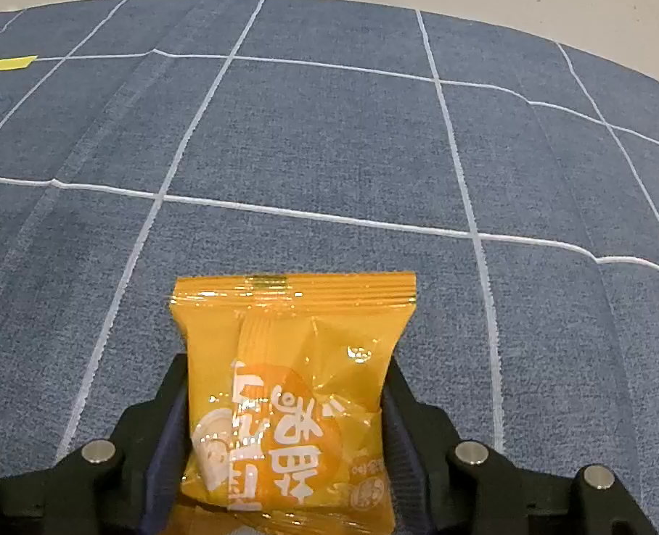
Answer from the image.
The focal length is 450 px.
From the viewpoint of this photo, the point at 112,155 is 0.182 m away.
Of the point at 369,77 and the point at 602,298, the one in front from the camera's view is the point at 602,298.
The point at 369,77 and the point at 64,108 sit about 0.175 m from each other.
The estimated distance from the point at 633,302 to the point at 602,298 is 0.018 m.
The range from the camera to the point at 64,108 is 0.205 m.
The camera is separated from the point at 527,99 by 0.246 m.
